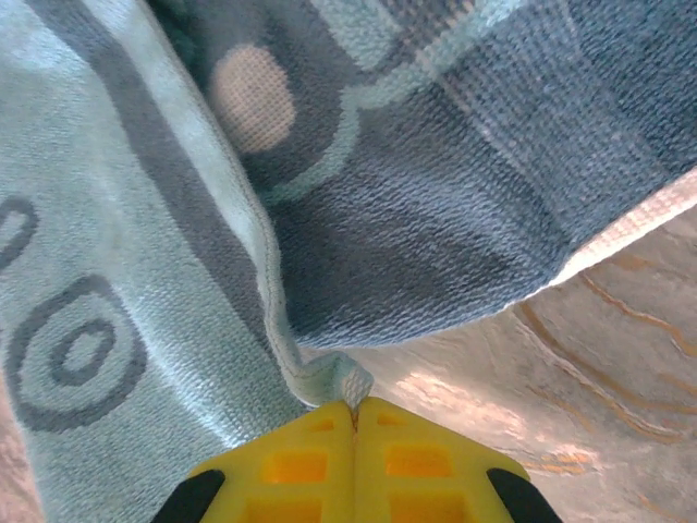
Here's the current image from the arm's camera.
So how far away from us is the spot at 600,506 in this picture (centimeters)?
10.6

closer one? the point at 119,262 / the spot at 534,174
spot at 534,174

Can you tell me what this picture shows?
Yellow gripper fingers are pinching the edge of a blue and teal patterned towel lying on a shiny, swirl-patterned surface.

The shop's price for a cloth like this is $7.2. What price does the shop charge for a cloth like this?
The shop charges $7.2 for it.

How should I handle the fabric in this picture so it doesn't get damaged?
Grip it gently by an edge or corner and lift slowly so the loops don't snag.

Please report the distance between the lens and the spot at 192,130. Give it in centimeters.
9.6

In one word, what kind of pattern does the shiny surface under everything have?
Swirly

